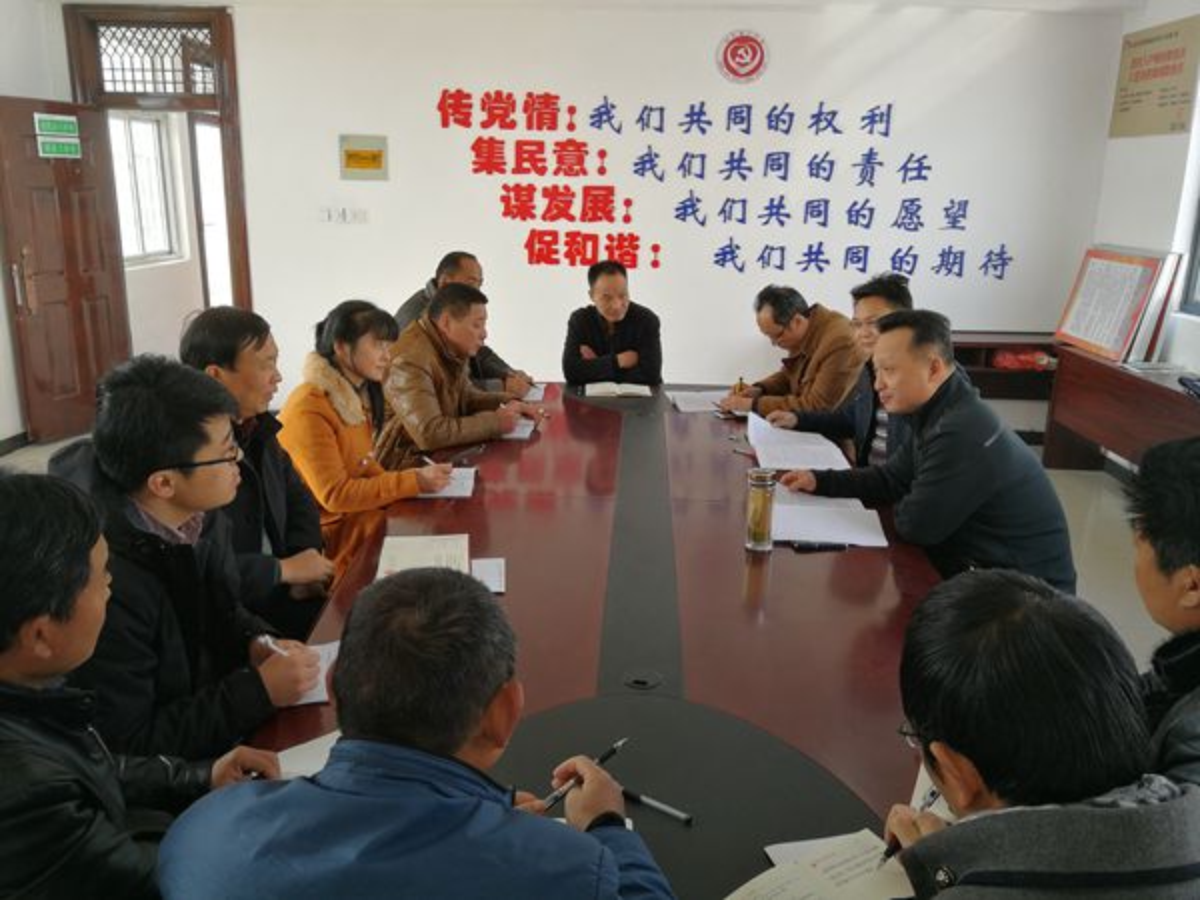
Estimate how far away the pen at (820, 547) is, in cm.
228.9
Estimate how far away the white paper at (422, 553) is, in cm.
218.8
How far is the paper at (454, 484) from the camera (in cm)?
273.3
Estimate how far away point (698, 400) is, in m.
3.792
